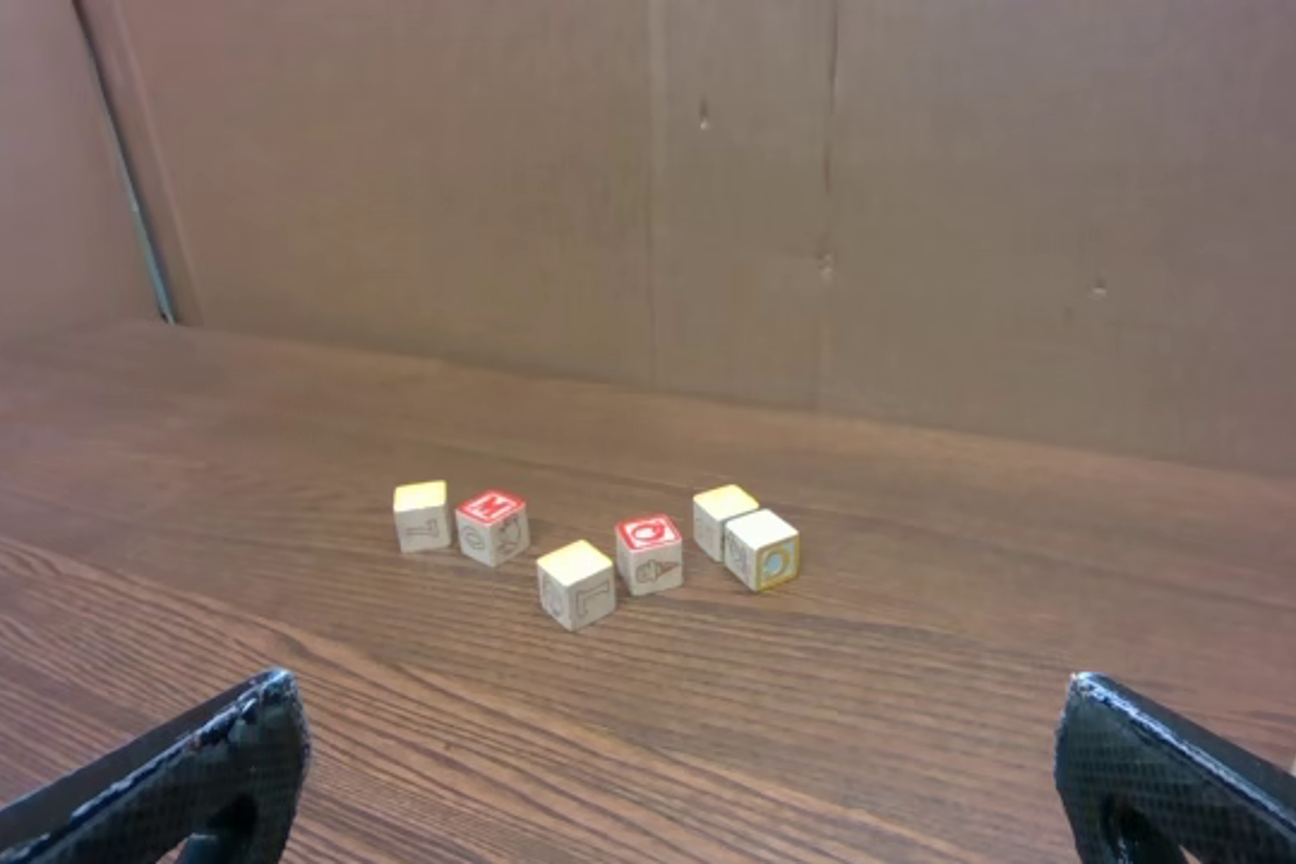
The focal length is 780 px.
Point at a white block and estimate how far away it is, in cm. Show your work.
Position in the image: (574, 567)
Edges: (561, 548), (593, 620)
Apparent size = sqrt((593 - 561)^2 + (620 - 548)^2) = 79 px
Real size: about 4.1 cm
Distance = focal length * real size / apparent size = 780 * 4.1 / 79 = 40.5 cm
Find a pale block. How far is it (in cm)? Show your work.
Position in the image: (723, 502)
Edges: (699, 541), (735, 488)
Apparent size = sqrt((735 - 699)^2 + (541 - 488)^2) = 64 px
Real size: about 3.8 cm
Distance = focal length * real size / apparent size = 780 * 3.8 / 64 = 46.3 cm
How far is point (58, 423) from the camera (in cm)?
67.2
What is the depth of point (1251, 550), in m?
0.45
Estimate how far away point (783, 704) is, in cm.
35.1
